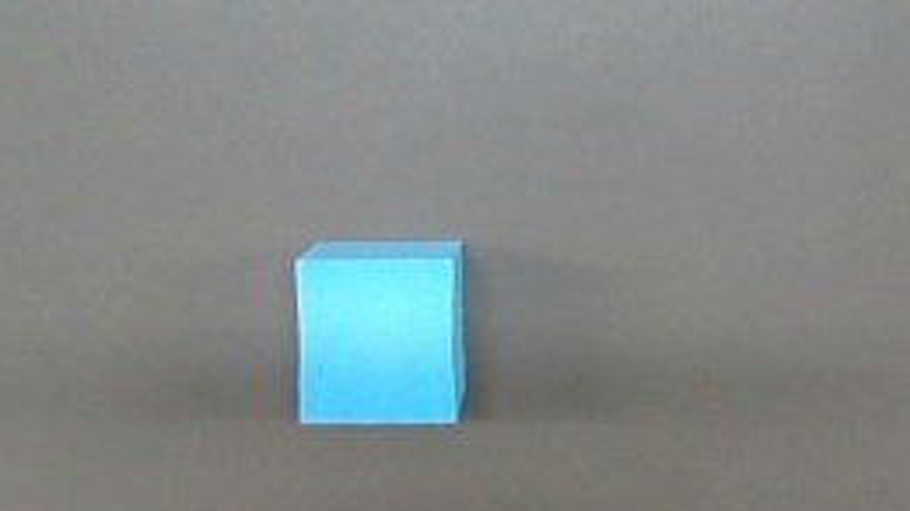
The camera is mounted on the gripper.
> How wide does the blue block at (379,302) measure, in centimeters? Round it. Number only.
6
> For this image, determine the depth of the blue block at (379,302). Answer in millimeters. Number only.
490
